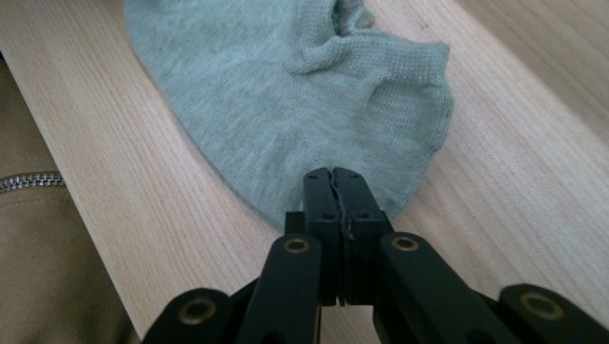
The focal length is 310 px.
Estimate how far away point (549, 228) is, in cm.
10.1
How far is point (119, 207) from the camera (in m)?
0.131
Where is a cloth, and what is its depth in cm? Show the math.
Location: (303, 92)
Edges: (175, 113), (450, 113)
Span in pixels = 450 - 175 = 275 px
Physical span ≈ 10.7 cm
Depth = focal length · physical span / span in pixels = 310 · 10.7 / 275 = 12.1 cm
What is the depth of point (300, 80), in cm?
12.3
